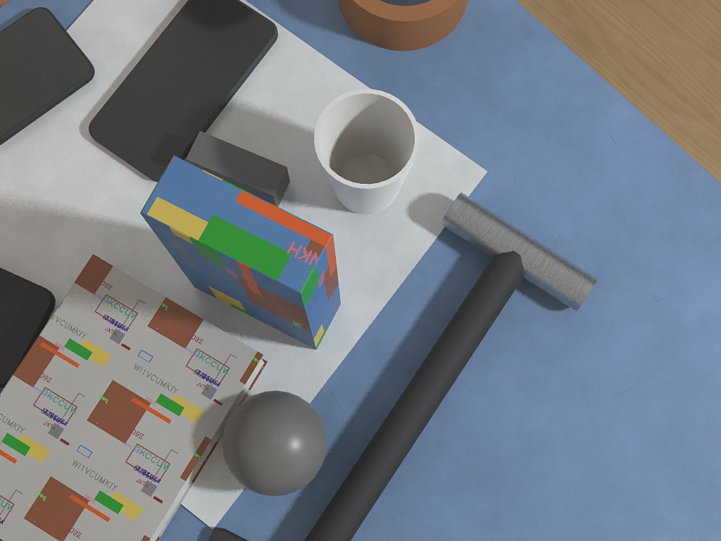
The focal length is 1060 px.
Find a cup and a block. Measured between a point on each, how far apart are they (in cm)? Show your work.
Cup: at (367, 148), depth ≈ 74.8 cm
Block: at (240, 168), depth ≈ 72.6 cm
Difference in the image plane ≈ 8.8 cm
Depth difference = 74.8 - 72.6 = 2.2 cm
Total distance = sqrt(difference in the image plane^2 + depth difference^2) = sqrt(8.8^2 + 2.2^2) = 9.1 cm
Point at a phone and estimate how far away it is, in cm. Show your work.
Location: (182, 83)
Edge pixels: (146, 52), (221, 110)
Apparent size = sqrt((221 - 146)^2 + (110 - 52)^2) = 95 px
Physical size ≈ 7.1 cm
Depth = focal length * physical size / apparent size = 1060 * 7.1 / 95 = 79.2 cm
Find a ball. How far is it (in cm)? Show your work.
Location: (274, 443)
Edge pixels: (222, 443), (326, 443)
Apparent size = 326 - 222 = 104 px
Physical size ≈ 6.5 cm
Depth = focal length * physical size / apparent size = 1060 * 6.5 / 104 = 66.2 cm
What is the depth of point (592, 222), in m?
0.751
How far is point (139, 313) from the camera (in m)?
0.702
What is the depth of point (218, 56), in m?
0.770
